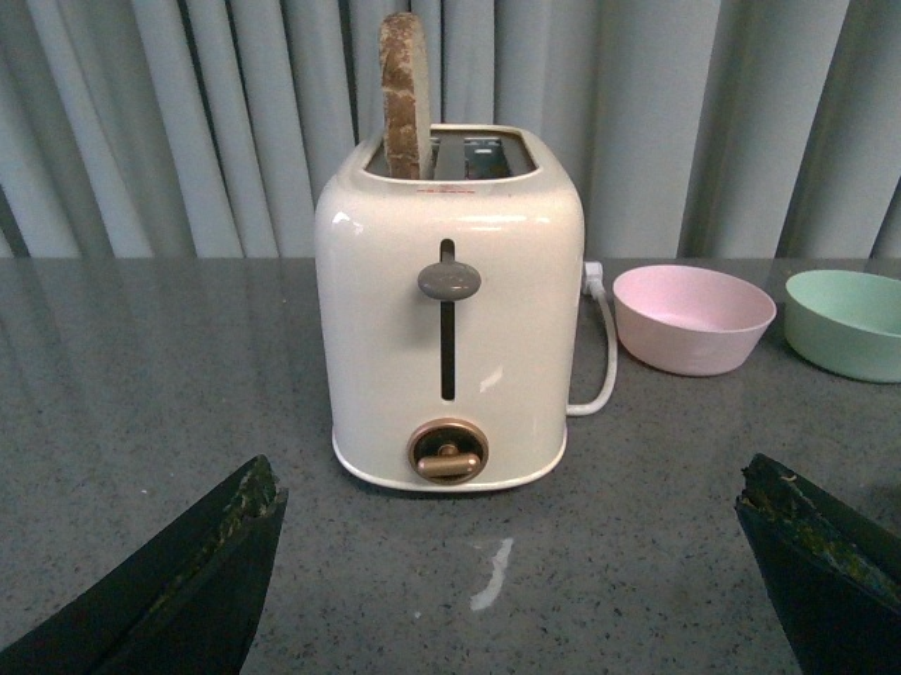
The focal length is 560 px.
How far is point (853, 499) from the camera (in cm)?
30.6
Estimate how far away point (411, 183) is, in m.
0.243
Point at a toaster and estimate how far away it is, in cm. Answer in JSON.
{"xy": [448, 274], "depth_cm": 20.9}
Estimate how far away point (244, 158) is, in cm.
55.3
